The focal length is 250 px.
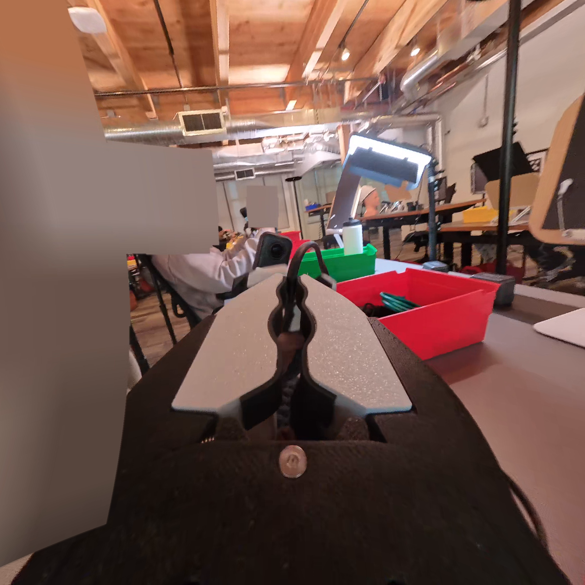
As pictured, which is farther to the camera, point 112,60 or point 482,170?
point 112,60

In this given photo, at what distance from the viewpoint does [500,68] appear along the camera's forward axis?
393.4cm

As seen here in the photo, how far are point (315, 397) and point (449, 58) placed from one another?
4.84m

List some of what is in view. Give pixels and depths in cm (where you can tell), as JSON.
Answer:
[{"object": "grey table", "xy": [512, 380], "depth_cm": 33.2}, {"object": "green bin", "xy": [345, 266], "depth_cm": 86.2}, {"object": "small grey plug", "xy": [326, 280]}, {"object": "red bin", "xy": [459, 316], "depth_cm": 38.4}, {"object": "black cable", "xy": [289, 305]}]

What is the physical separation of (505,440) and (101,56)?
5159 mm

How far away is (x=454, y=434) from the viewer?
0.193 feet

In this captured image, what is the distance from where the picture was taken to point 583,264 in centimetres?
184.3

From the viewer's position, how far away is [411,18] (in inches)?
124.81

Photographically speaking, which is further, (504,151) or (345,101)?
(345,101)

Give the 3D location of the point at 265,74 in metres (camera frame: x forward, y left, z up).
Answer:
(4.224, 0.459, 3.757)

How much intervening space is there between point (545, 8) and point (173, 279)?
230.79 inches

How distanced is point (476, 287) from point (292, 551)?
49.9 cm

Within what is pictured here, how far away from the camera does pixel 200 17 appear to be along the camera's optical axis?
2.94m

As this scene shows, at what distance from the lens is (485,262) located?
8.283 feet

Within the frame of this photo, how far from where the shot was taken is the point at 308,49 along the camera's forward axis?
3.41 m

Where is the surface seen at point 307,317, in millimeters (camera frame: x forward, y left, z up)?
(98, -6, -10)

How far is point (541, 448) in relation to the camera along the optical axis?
9.51 inches

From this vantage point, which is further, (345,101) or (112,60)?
(345,101)
